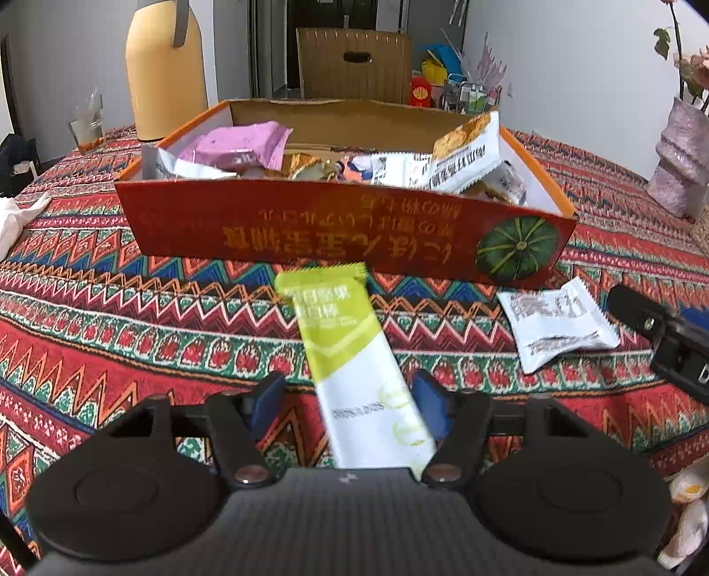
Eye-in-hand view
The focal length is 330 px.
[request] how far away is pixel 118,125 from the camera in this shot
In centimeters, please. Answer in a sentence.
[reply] Pixel 118,125 appears at a camera distance of 220.6 centimeters.
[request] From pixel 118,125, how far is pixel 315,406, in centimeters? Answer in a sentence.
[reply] The direct distance between pixel 118,125 and pixel 315,406 works out to 337.7 centimeters.
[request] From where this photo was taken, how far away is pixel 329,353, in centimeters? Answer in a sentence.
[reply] The camera sees pixel 329,353 at a depth of 15.4 centimeters.
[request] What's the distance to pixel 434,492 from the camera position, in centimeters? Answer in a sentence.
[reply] In camera coordinates, pixel 434,492 has a depth of 5.4 centimeters.
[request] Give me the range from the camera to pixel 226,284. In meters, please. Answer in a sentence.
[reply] From the viewpoint of this photo, pixel 226,284 is 0.213 meters away.
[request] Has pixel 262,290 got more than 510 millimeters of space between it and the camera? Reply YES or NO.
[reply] NO
